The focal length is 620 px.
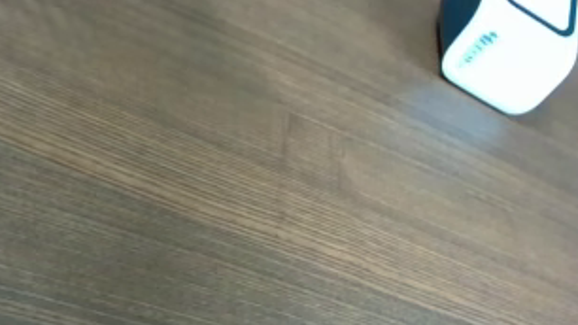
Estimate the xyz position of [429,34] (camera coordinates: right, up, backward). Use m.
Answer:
(0.112, 0.102, -0.526)

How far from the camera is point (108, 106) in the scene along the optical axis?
0.29 m

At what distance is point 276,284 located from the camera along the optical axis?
0.912ft

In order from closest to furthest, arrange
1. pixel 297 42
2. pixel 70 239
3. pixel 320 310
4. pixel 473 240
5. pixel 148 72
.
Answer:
pixel 70 239 < pixel 320 310 < pixel 148 72 < pixel 473 240 < pixel 297 42

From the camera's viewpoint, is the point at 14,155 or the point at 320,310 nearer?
the point at 14,155

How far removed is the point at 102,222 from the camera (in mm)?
248

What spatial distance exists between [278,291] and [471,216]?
0.17 metres

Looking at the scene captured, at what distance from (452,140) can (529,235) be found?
81 millimetres

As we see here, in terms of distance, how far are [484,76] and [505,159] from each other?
0.07 meters

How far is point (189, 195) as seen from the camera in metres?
0.28

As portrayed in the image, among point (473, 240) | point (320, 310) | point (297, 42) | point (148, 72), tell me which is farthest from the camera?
point (297, 42)

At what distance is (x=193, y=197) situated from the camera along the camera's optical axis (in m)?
0.28

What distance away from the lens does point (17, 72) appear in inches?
10.81

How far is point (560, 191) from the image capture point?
478 mm

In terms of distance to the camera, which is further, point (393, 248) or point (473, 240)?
point (473, 240)

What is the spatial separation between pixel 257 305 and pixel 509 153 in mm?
278

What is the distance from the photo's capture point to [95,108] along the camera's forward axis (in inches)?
11.24

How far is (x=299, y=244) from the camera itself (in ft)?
0.99

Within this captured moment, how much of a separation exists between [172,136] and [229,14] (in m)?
0.12

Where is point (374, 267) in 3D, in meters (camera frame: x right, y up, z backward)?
(0.044, -0.055, -0.320)

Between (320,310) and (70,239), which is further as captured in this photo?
(320,310)

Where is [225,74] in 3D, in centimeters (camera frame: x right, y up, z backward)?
(-3.7, 4.9, -35.5)

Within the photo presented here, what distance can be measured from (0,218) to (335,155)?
0.19 meters
